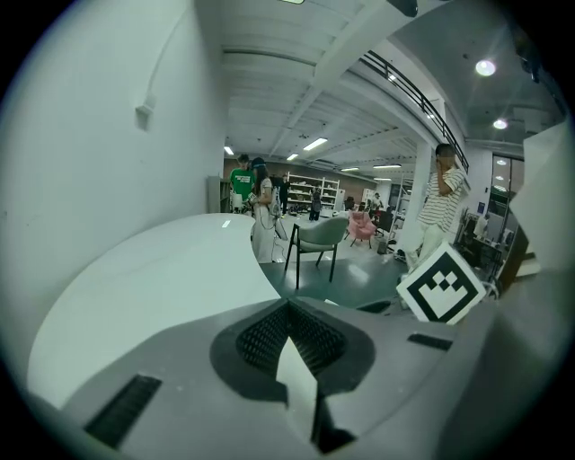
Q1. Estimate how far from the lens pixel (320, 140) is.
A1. 286.0 centimetres.

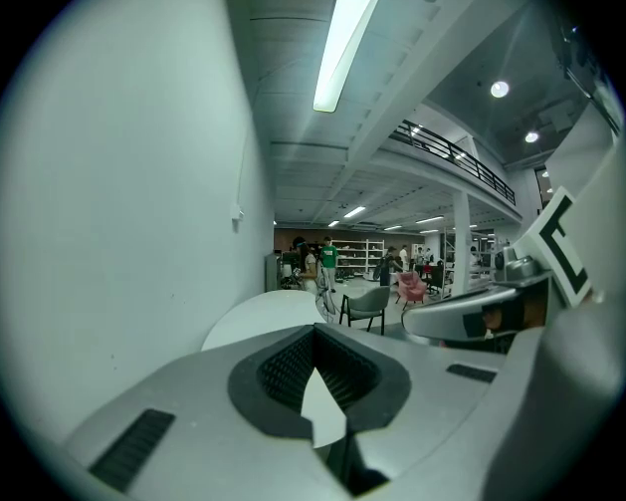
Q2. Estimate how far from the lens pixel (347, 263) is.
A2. 519.5 centimetres.

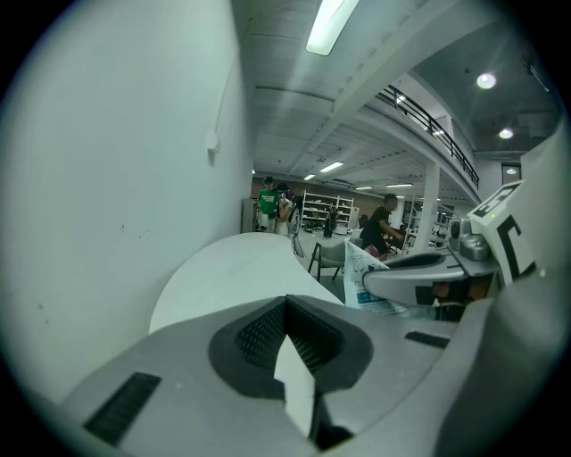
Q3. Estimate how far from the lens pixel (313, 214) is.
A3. 508.1 centimetres.

